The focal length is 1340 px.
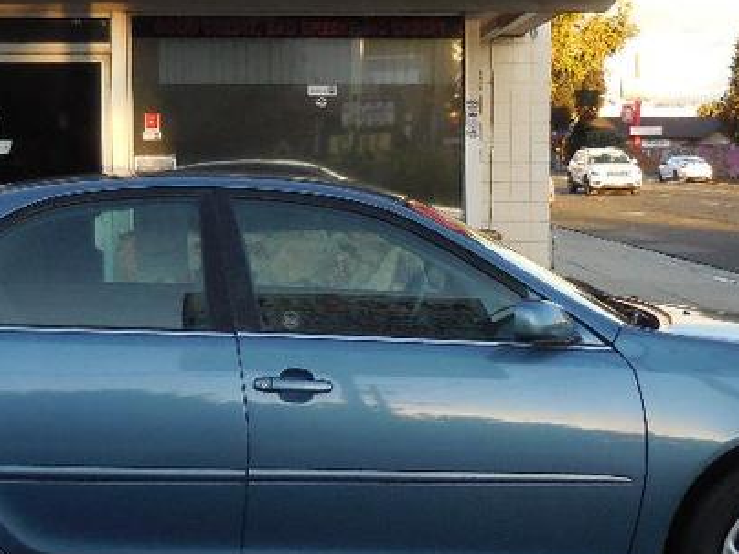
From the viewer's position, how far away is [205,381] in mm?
3980

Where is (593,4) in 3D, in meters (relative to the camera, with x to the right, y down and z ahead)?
(1.61, -1.97, 9.73)

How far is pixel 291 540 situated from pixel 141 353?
0.72 m

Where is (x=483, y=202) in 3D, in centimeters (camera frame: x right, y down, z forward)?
(87, -58, 1034)

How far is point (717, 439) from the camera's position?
13.7 feet

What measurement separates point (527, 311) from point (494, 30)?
20.8 ft

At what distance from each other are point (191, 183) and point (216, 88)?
578cm

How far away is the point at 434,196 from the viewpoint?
10247 millimetres

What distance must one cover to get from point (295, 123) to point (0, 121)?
7.21ft

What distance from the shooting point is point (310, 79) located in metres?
9.97

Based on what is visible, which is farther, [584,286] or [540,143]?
[540,143]

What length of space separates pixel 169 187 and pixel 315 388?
82cm

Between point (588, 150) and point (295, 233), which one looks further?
point (588, 150)

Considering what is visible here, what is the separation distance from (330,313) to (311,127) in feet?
19.6

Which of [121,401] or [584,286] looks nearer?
[121,401]

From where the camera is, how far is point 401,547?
412cm

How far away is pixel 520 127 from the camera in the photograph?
410 inches

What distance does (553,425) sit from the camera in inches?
161

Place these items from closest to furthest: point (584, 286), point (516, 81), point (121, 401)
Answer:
1. point (121, 401)
2. point (584, 286)
3. point (516, 81)

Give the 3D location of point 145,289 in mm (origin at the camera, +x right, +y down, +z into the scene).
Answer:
(-696, 40, 4133)

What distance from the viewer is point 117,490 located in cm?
397

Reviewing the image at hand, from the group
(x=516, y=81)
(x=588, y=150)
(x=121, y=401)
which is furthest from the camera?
(x=588, y=150)

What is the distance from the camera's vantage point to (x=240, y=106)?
9944 millimetres
